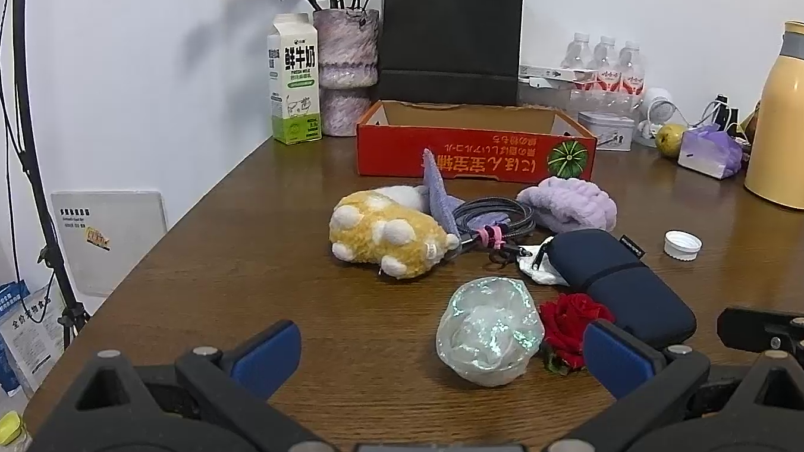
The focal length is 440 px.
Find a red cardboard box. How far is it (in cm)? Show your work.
Pixel: (473, 141)
Edges: (356, 137), (595, 148)
Apparent size = √((595 - 356)² + (148 - 137)²) = 239 px
Actual size ≈ 32.3 cm
Depth = focal length × actual size / apparent size = 440 × 32.3 / 239 = 59.5 cm
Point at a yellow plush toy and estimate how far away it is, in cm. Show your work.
Pixel: (370, 229)
Edges: (332, 217), (444, 254)
Apparent size = √((444 - 332)² + (254 - 217)²) = 118 px
Actual size ≈ 9.7 cm
Depth = focal length × actual size / apparent size = 440 × 9.7 / 118 = 36.2 cm
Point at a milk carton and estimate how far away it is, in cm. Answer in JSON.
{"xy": [291, 44], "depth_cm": 68.9}
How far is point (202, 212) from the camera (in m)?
0.47
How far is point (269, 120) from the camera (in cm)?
89.7
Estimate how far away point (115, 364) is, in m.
0.07
